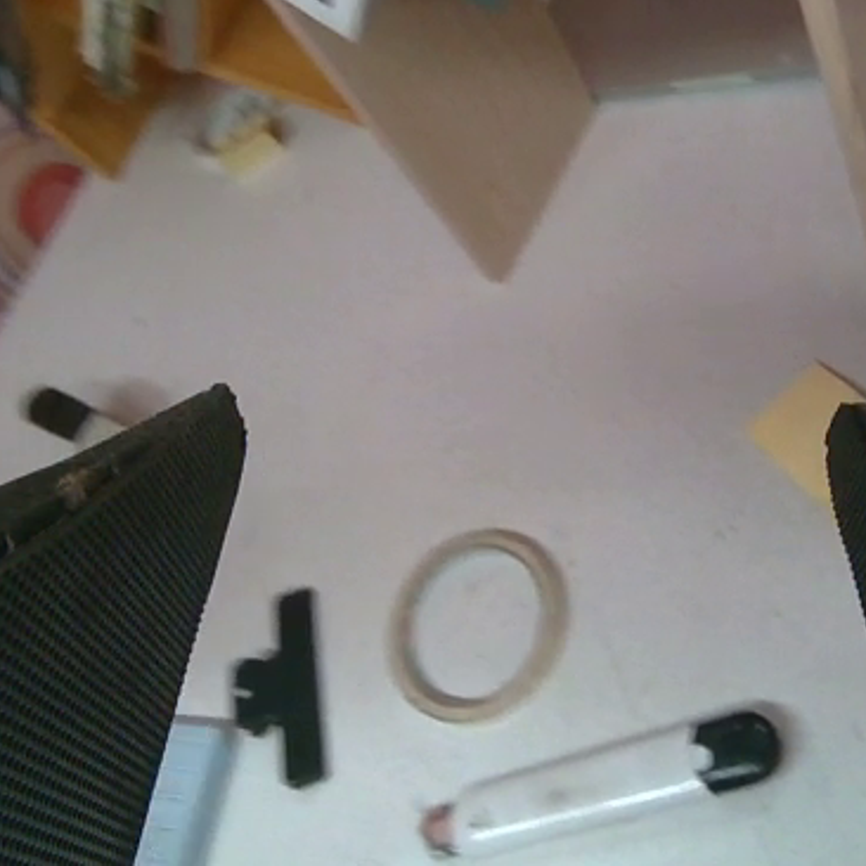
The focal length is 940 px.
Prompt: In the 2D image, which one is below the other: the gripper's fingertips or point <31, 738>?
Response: point <31, 738>

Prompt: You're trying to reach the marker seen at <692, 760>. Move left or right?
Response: right

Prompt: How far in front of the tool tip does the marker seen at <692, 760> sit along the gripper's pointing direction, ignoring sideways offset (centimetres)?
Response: 1.7 cm

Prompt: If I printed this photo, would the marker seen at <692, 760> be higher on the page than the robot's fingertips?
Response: no

